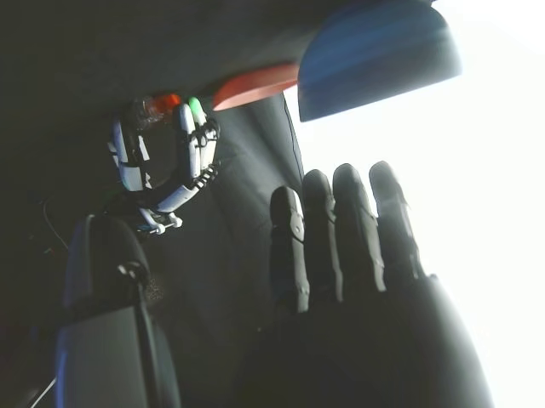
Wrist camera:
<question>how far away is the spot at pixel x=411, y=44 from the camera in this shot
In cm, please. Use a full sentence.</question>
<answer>From the lens, the spot at pixel x=411, y=44 is about 17.4 cm away.</answer>
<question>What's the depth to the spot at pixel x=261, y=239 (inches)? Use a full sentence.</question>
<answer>From the viewpoint of this photo, the spot at pixel x=261, y=239 is 27.4 in away.</answer>
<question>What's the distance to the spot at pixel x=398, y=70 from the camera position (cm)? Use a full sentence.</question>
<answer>The depth of the spot at pixel x=398, y=70 is 17.4 cm.</answer>
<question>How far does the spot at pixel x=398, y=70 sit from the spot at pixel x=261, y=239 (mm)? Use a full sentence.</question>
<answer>The distance from the spot at pixel x=261, y=239 to the spot at pixel x=398, y=70 is 569 mm.</answer>
